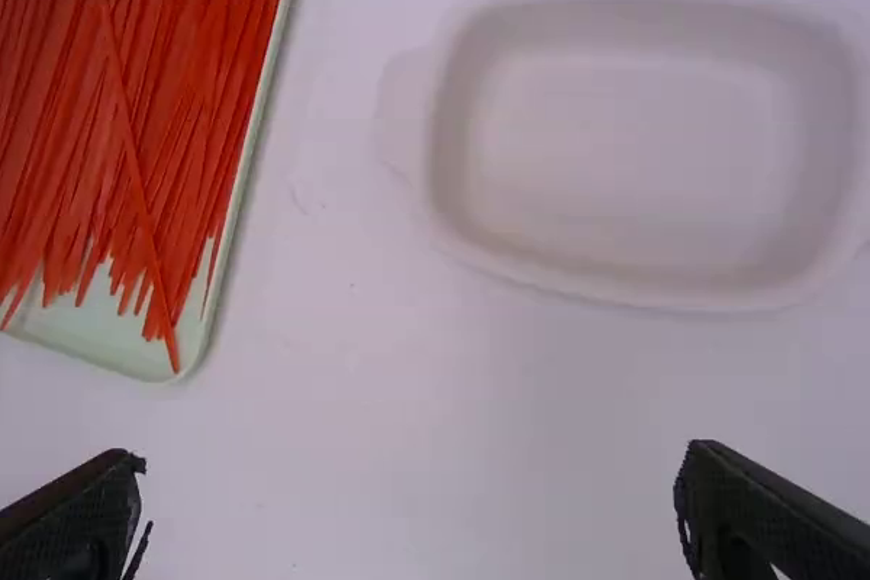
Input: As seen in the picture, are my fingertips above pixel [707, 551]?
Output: Yes.
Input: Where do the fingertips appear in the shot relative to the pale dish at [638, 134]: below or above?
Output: In the shot, the fingertips are below the pale dish at [638, 134].
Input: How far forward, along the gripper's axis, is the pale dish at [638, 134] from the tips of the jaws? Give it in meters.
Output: 0.216 meters from the fingertips.
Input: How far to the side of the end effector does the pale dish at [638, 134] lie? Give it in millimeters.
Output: Best guess: 114 millimeters to the right.
